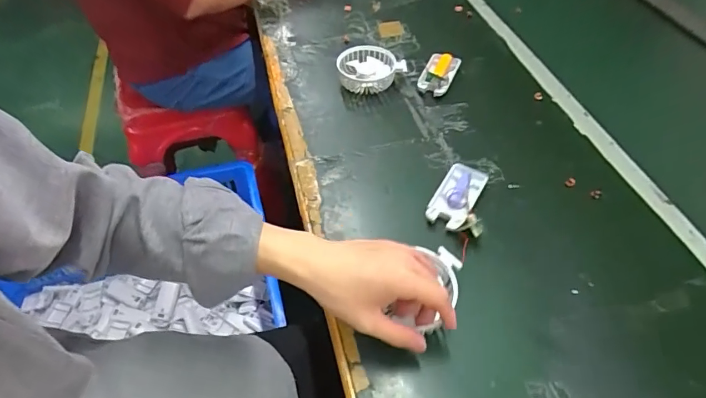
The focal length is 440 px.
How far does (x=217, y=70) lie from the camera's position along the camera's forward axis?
94.5cm

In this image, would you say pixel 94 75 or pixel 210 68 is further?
pixel 94 75

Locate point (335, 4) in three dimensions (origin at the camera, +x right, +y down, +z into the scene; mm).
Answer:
(-32, -362, 815)

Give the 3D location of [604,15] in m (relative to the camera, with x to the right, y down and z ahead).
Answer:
(0.566, -0.414, 0.994)

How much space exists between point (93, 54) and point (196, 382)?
1.706 m

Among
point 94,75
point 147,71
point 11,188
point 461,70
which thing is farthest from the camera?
point 94,75

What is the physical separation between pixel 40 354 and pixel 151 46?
2.072 ft

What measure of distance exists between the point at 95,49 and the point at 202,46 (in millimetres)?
1199

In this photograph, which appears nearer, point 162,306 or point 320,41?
point 320,41

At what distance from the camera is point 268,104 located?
984 mm

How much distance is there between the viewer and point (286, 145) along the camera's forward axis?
604 mm

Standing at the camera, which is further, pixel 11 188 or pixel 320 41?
pixel 320 41

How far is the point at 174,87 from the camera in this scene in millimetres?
1002

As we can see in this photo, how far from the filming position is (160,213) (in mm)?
393

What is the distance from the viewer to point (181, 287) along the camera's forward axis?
3.481 ft

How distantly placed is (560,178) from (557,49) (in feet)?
2.283

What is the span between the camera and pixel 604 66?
1.106 m

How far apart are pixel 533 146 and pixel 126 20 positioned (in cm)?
71.4

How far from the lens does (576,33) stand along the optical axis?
104.3 centimetres

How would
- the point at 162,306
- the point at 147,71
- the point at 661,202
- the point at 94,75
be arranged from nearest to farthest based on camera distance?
the point at 661,202, the point at 147,71, the point at 162,306, the point at 94,75

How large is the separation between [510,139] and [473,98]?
9.1cm

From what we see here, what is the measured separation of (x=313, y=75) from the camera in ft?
2.350

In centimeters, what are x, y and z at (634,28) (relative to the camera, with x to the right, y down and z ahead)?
(64.1, -38.9, 100.5)
